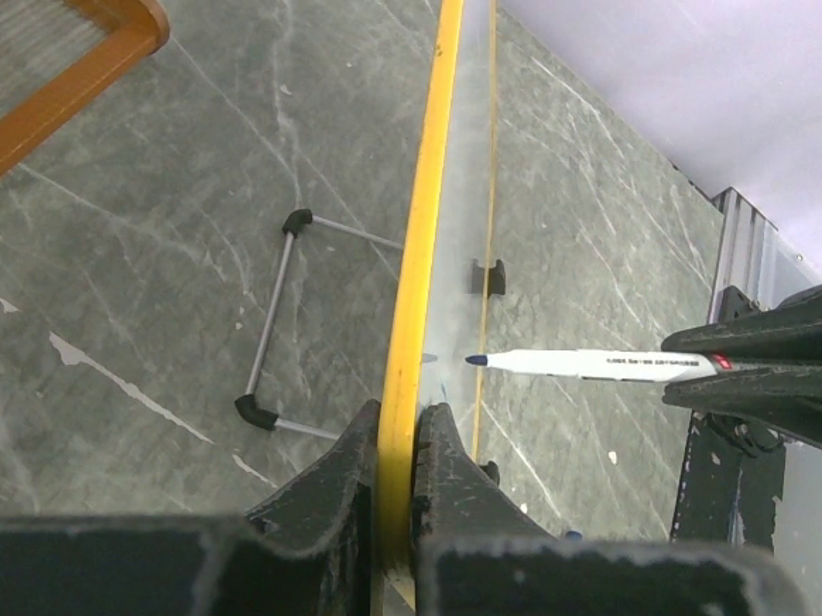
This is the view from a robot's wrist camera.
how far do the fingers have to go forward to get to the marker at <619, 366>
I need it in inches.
About 1.4 in, forward only.

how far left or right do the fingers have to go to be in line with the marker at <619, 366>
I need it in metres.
Should be 0.065 m to the right.

